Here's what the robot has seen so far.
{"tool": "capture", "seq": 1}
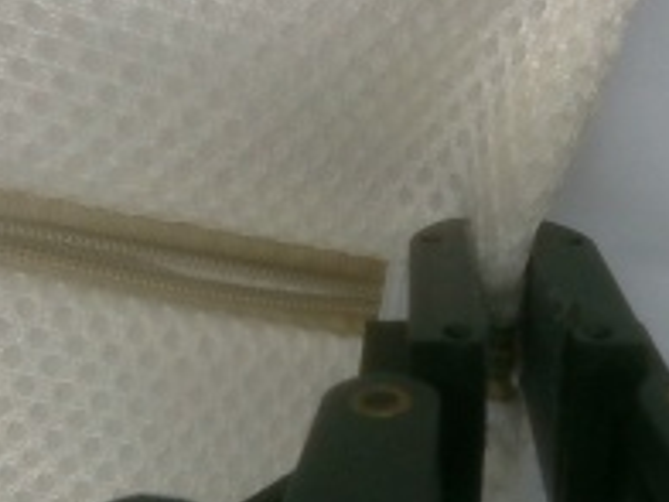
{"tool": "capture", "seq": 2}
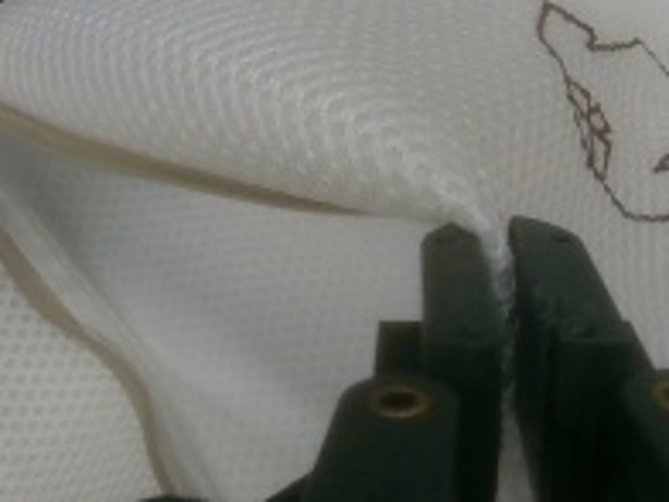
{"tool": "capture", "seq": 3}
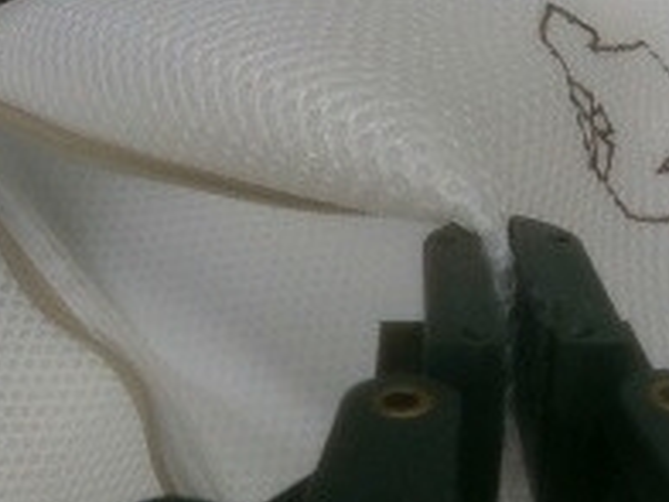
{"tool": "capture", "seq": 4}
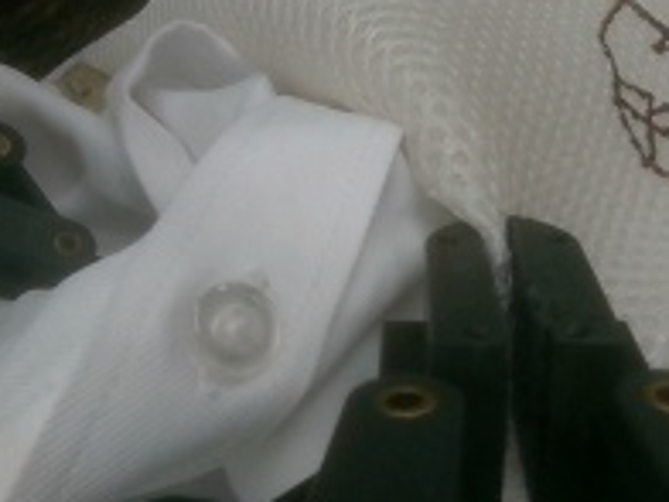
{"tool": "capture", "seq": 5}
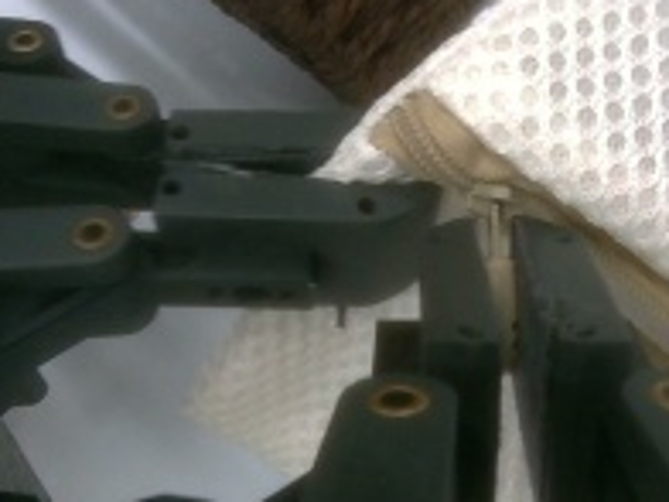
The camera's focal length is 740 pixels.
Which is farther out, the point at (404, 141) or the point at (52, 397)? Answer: the point at (52, 397)
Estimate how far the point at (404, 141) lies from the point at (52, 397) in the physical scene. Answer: ~16.6 centimetres
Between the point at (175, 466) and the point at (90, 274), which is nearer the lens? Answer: the point at (90, 274)
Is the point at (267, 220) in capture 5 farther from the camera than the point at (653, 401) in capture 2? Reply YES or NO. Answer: YES
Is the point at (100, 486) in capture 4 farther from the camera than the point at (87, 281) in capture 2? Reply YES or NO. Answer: NO
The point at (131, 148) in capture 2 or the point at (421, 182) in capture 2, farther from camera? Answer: the point at (131, 148) in capture 2
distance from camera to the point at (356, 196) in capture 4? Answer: ~11.3 centimetres
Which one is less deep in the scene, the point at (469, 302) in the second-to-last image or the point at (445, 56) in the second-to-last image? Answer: the point at (469, 302) in the second-to-last image
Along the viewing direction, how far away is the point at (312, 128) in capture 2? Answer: ~13.1 centimetres
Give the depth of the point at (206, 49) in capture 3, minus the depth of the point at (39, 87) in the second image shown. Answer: -2.3 centimetres
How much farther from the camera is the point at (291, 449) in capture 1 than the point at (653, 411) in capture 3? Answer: 6.4 centimetres
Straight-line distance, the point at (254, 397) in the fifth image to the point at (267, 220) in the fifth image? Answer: ~3.9 centimetres
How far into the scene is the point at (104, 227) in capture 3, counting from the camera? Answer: ~18.1 centimetres
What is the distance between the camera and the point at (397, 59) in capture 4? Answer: ~12.6 centimetres
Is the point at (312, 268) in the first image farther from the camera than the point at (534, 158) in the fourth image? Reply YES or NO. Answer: NO
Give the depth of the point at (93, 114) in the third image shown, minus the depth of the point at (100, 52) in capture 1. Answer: 3.8 centimetres
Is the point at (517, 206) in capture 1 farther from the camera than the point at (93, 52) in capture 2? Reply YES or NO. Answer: NO
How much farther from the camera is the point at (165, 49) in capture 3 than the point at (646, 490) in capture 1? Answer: 7.2 centimetres
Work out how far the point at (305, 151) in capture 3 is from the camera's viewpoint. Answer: ~13.0 centimetres
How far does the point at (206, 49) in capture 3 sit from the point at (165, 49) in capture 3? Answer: ~0.8 centimetres
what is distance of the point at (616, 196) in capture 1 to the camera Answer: ~12.8 centimetres
